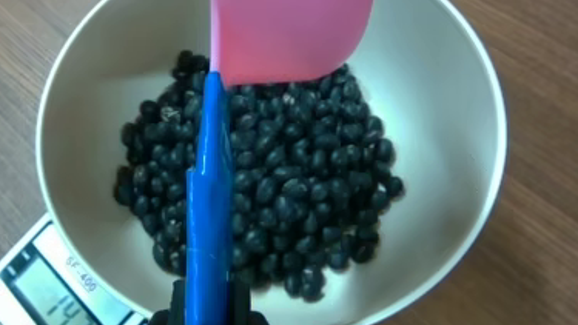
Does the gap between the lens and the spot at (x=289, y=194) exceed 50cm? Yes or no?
No.
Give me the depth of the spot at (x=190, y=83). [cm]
23.8
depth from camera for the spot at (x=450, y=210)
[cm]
18.8
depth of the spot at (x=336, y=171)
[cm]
22.4
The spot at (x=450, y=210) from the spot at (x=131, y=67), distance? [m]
0.149
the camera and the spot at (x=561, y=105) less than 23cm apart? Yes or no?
No.
